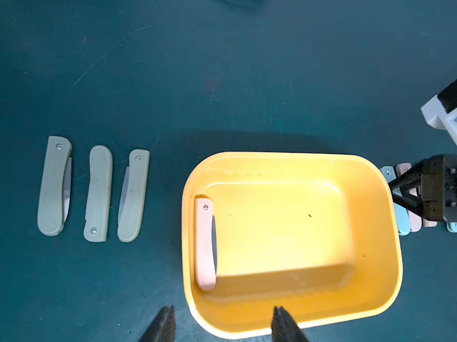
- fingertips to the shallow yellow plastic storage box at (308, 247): 22.6 centimeters
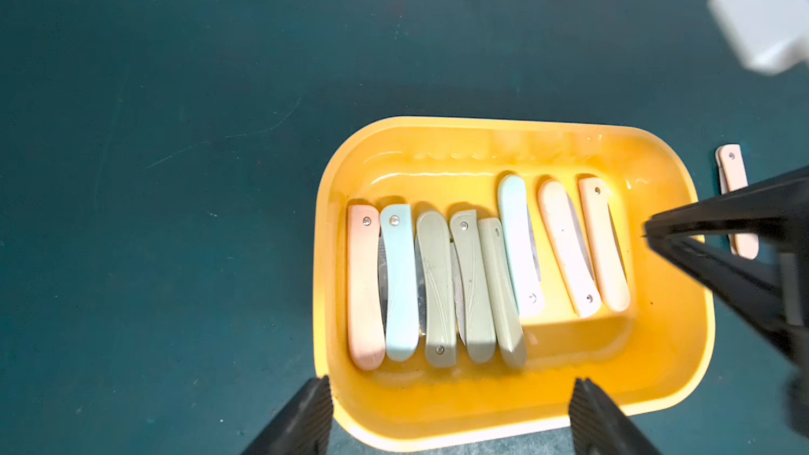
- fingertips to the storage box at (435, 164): 17.6 centimeters
